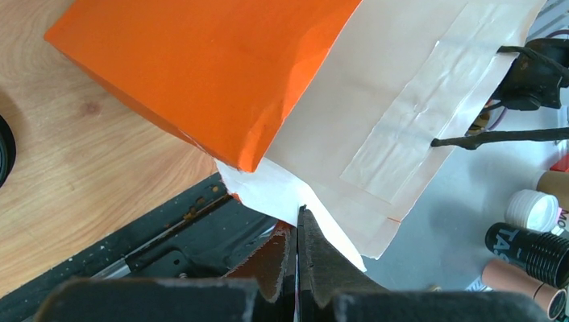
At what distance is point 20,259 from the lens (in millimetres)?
326

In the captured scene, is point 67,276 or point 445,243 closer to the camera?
point 67,276

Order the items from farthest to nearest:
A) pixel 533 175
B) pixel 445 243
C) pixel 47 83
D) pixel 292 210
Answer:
pixel 533 175
pixel 445 243
pixel 47 83
pixel 292 210

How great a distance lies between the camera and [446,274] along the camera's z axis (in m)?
0.648

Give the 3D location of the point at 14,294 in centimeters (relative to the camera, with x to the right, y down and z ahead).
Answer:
(-25.6, 12.7, 33.6)

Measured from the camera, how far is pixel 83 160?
1.092 ft

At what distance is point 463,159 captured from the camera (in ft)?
1.967

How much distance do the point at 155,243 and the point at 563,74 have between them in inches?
20.70

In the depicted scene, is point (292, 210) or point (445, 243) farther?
point (445, 243)

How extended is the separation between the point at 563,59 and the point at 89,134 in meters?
0.548

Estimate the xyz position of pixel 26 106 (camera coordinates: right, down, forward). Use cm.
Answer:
(-21.8, -4.6, 30.5)

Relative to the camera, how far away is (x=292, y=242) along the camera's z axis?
102 millimetres

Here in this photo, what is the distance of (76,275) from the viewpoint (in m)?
0.370

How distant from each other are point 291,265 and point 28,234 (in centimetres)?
33.8

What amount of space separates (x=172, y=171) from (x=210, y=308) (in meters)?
0.359

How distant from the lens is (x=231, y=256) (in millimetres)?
422

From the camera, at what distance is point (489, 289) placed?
2.343 feet

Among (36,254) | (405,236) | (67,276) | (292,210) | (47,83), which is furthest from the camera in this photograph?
(405,236)

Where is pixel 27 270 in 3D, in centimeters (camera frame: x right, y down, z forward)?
(-23.9, 10.2, 33.0)

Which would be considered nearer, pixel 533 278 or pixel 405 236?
pixel 405 236

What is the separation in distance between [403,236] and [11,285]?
1.676ft

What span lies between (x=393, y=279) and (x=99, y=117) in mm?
498

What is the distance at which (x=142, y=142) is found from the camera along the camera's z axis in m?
0.353
